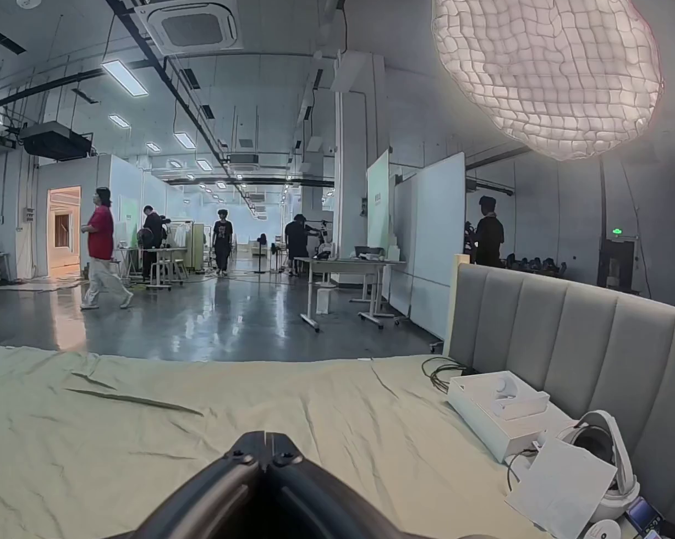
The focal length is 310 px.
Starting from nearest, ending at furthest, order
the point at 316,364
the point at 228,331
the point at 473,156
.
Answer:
1. the point at 316,364
2. the point at 228,331
3. the point at 473,156

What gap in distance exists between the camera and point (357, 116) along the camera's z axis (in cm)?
616.0

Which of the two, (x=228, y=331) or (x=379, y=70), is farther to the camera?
(x=379, y=70)

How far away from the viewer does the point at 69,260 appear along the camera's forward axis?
18.399ft

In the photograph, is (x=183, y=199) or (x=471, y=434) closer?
(x=471, y=434)

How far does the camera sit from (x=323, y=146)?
23.711ft

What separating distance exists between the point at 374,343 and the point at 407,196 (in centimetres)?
206.2

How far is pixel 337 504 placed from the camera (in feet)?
0.197

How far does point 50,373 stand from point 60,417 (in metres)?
0.292

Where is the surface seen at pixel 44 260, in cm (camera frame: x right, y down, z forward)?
(-675.0, -42.9, 511.6)

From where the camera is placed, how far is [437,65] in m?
5.855

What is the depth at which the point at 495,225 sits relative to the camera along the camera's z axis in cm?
410.8

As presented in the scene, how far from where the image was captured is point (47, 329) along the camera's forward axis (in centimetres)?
229.5

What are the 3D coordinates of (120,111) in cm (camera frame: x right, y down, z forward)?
(-487.1, -404.4, 568.5)

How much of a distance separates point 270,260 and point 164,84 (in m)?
4.474

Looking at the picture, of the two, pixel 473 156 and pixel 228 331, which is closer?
pixel 228 331

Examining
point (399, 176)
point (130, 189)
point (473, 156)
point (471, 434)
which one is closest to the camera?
point (471, 434)

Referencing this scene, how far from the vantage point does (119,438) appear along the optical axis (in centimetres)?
44.7

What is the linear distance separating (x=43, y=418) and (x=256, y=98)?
303.51 inches

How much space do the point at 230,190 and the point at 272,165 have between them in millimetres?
1208

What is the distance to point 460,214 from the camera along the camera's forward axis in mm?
2757

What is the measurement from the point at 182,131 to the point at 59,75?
3336mm

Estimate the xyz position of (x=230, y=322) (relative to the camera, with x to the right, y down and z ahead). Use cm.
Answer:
(-118.0, 59.1, 330.9)
